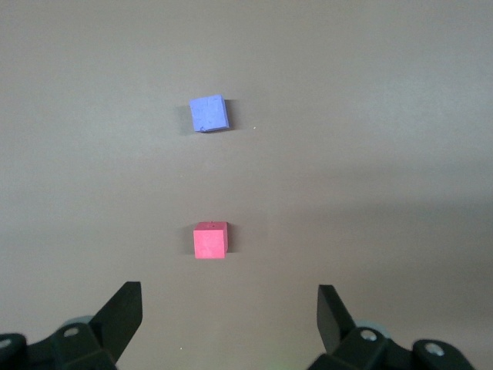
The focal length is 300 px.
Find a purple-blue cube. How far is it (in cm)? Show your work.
Position in the image: (209, 117)
Endpoints: (191, 117), (226, 110)
Apparent size = √((226 - 191)² + (117 - 110)²) = 36 px
Physical size ≈ 6.5 cm
Depth = focal length · physical size / apparent size = 300 · 6.5 / 36 = 54.2 cm
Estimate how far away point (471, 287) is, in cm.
64.8
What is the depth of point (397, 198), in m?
0.62
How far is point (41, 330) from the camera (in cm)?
70.1
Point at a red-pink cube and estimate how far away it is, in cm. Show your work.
Position in the image: (209, 234)
Endpoints: (210, 222), (210, 258)
Apparent size = 258 - 222 = 36 px
Physical size ≈ 7.4 cm
Depth = focal length · physical size / apparent size = 300 · 7.4 / 36 = 61.7 cm
